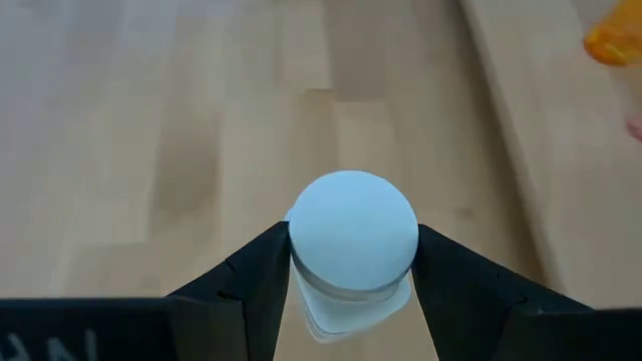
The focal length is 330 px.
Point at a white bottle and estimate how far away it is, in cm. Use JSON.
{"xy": [351, 216], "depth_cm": 9.7}
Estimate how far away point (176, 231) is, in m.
0.23
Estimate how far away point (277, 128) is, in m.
0.27
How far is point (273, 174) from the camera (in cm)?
24.8
